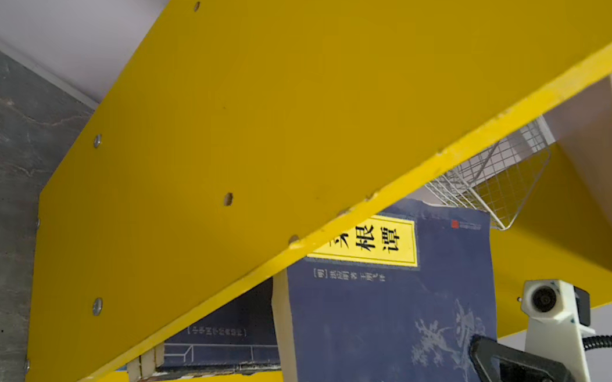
> Give the depth of point [72, 172] relative to the camera. Give it in millimetres. Format: JSON
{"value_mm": 325}
> Give the depth of point [469, 78] relative to the camera. Give it in millimetres. Format: JSON
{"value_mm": 116}
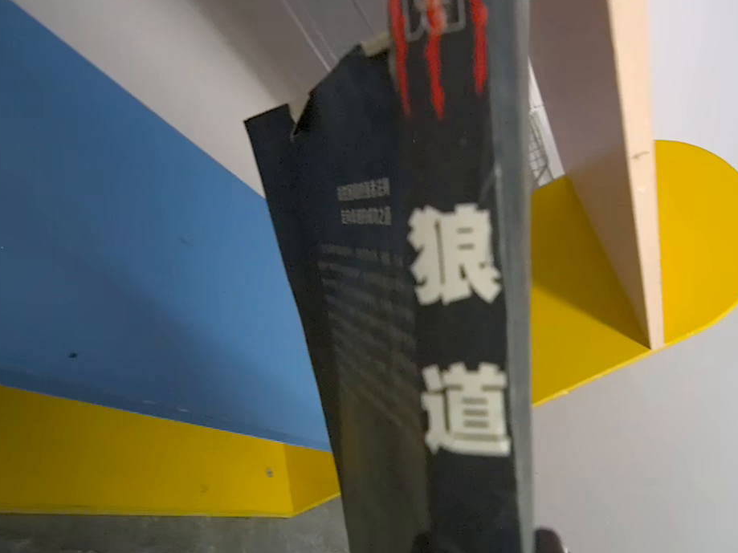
> Give the depth of point [735, 408] relative to the camera. Give it in millimetres. Format: JSON
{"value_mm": 702}
> Give the depth of point [642, 347] relative to the camera. Give it in millimetres. Format: JSON
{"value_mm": 454}
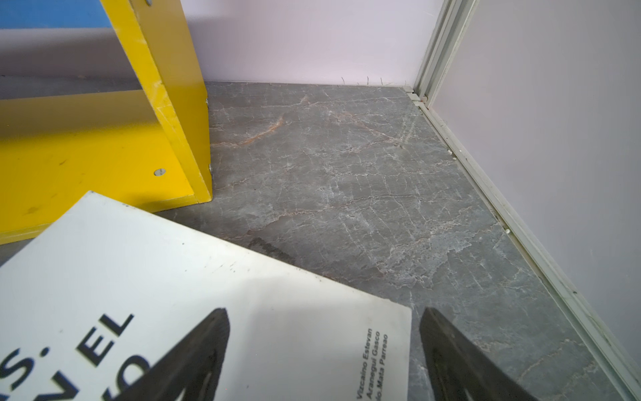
> Give the depth of point [489, 112] relative to the camera. Give it in millimetres. Format: JSON
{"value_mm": 294}
> Give the depth of point [380, 281] relative to the camera. Give it in millimetres. Format: JSON
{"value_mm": 180}
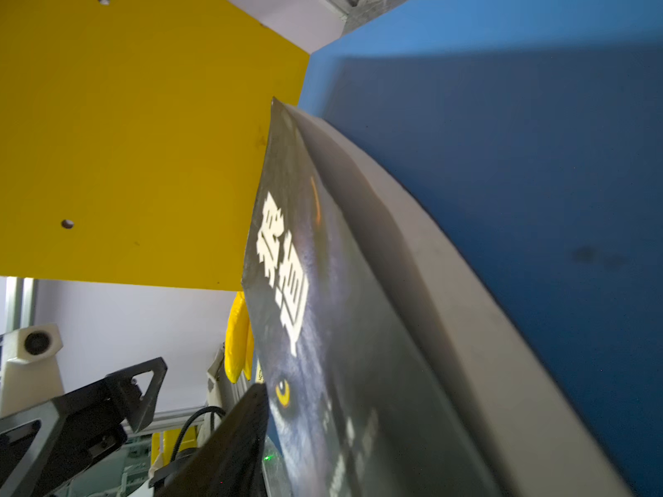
> Give the depth of point [540, 109] relative to the camera. Give it in millimetres. Format: JSON
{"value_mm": 75}
> Give the depth of point [66, 230] relative to the camera. Give it in millimetres. Format: JSON
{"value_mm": 187}
